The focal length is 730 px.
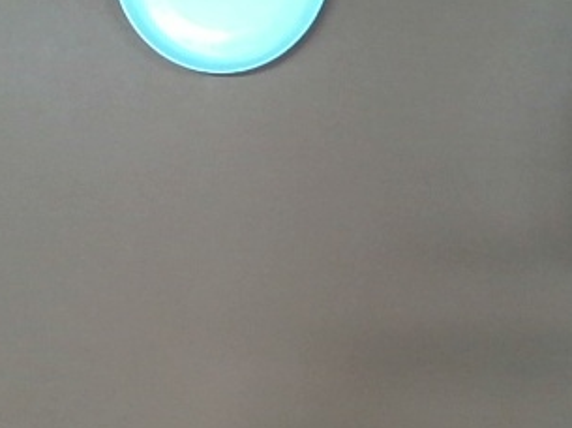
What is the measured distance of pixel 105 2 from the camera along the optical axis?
645mm

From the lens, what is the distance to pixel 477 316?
0.68 meters

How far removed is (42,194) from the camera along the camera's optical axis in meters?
0.67

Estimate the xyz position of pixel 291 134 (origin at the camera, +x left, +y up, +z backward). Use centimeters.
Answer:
(-0.4, 7.0, -65.8)

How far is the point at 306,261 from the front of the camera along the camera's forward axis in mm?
672

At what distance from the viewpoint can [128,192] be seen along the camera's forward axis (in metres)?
0.67

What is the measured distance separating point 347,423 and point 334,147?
263mm

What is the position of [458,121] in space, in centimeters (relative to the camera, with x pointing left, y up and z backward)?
(-15.1, 8.1, -65.5)

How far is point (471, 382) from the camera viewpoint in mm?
685

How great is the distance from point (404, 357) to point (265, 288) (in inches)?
5.77

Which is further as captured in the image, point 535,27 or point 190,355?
point 190,355

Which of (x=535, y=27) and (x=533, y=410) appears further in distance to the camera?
(x=533, y=410)

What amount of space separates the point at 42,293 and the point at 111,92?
0.657ft

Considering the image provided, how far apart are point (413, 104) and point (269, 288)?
21.0cm

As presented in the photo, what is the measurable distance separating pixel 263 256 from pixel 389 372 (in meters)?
0.16

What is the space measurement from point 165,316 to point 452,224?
0.28 meters

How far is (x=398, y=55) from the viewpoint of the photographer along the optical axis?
2.126 feet

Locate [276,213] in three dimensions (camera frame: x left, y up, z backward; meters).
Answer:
(0.009, 0.000, -0.667)

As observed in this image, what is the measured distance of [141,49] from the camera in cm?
65.0

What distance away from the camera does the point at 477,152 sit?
65.8 cm
